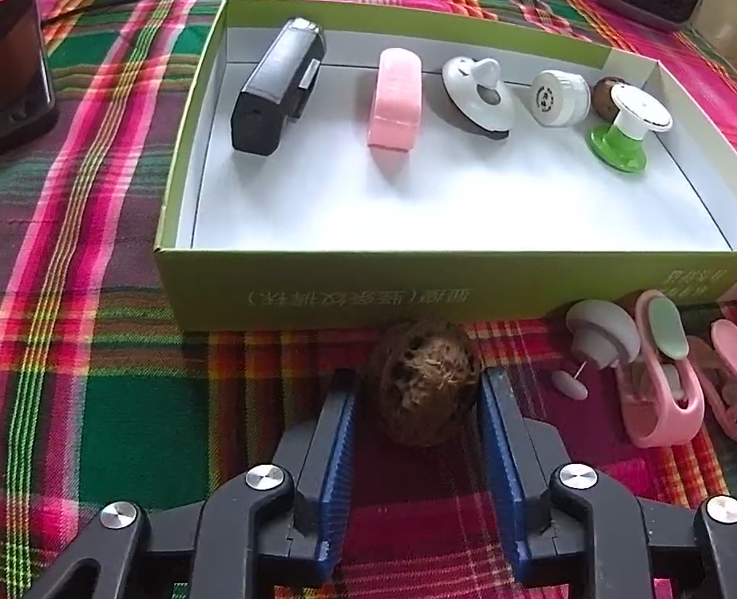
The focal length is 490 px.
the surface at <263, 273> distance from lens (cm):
11.4
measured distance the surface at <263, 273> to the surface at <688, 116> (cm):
23.5
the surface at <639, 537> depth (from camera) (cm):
6.1
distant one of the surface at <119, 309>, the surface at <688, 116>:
surface at <688, 116>
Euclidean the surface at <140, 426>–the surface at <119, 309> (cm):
3.7
